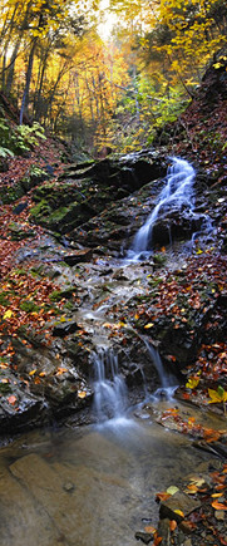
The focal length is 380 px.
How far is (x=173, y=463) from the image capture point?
15.9 feet

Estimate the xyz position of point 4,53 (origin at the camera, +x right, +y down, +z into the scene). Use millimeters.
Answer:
(-5681, -11399, 17814)

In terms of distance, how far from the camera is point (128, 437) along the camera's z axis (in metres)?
5.54

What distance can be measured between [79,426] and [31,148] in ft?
43.8

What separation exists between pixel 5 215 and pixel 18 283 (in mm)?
4233

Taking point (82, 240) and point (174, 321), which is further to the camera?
point (82, 240)

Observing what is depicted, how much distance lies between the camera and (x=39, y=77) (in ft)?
72.5

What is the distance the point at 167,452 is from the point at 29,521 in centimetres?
172

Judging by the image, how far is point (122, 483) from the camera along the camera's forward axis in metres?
4.70

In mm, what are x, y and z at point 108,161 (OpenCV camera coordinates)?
(-175, -3950, 12760)

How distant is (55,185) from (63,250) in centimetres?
346

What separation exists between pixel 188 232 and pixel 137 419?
4737 mm

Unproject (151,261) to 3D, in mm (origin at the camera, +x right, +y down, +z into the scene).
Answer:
(893, -362, 9245)

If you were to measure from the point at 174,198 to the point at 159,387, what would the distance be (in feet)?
18.1

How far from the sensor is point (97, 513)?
4319 millimetres

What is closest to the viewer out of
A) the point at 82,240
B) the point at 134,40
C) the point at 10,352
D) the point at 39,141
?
the point at 10,352

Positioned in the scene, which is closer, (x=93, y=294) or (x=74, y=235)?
(x=93, y=294)

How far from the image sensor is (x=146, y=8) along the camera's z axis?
670 centimetres

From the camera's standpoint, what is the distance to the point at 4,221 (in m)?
11.2

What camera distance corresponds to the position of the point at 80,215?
1164 cm

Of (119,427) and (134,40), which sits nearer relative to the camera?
(119,427)

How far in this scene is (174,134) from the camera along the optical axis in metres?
13.1

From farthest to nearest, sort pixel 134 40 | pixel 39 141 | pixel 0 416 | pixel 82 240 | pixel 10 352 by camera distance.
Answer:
pixel 39 141, pixel 134 40, pixel 82 240, pixel 10 352, pixel 0 416
